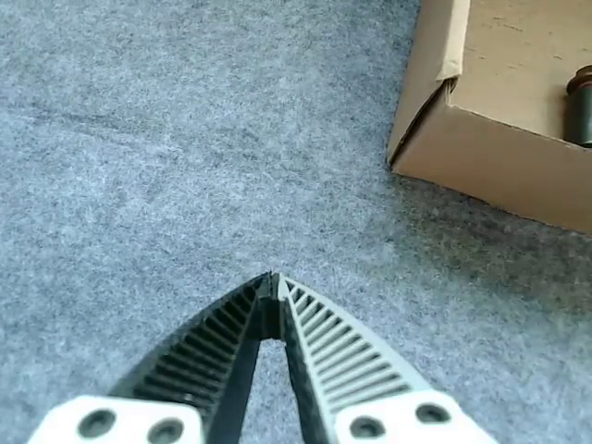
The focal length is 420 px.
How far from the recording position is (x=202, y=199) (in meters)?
0.171

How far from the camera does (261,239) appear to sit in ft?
0.554

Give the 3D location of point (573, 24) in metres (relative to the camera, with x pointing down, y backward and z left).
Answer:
(-0.101, -0.218, -0.149)

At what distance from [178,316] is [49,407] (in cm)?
5.1

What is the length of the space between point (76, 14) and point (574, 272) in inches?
9.83

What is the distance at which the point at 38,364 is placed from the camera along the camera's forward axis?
0.481ft

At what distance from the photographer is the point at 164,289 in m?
0.159

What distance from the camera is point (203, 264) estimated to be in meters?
0.163

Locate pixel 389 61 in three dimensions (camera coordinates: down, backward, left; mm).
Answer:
(-75, -203, -49)

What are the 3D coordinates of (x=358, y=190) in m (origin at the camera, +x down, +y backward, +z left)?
(-0.012, -0.180, -0.030)

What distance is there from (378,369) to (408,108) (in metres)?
0.111

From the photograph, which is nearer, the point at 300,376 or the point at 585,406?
the point at 300,376

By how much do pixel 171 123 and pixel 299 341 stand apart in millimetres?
121

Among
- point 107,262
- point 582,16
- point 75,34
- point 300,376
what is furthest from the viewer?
point 582,16

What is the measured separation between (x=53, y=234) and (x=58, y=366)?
49 mm

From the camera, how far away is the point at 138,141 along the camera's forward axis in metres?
0.177

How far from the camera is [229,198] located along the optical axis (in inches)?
6.80

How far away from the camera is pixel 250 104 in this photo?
0.617ft

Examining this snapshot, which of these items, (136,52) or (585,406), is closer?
(585,406)

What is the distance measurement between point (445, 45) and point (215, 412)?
12.4 centimetres

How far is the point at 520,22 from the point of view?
215mm

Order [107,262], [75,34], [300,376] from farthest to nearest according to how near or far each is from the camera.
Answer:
1. [75,34]
2. [107,262]
3. [300,376]
